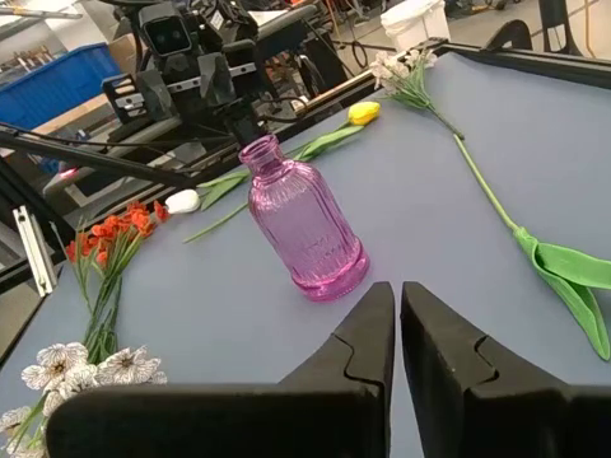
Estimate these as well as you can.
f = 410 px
When packing items in order from the camera's right side to its left side, would the gripper be packed before the pink vase?
Yes
Would you agree or disagree with calling it a mistake to say the pink vase is left of the gripper from the camera's view?
Disagree
